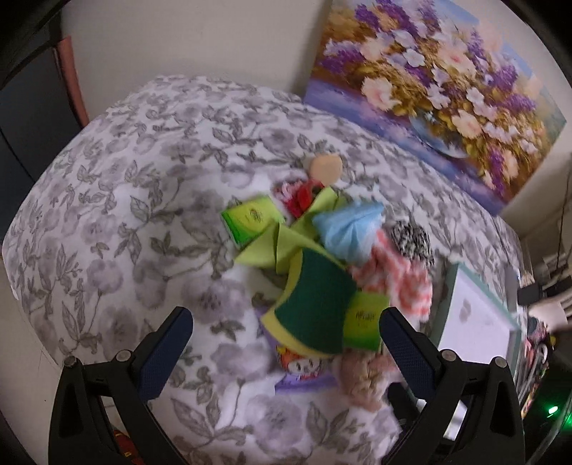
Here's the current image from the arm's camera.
### Which one is more distant from the lens: the green packet at [247, 220] or the purple packet at [306, 375]?
(1) the green packet
(2) the purple packet
1

### real length of the green packet at [247, 220]?
(1) 0.037m
(2) 0.189m
(3) 0.064m
(4) 0.110m
3

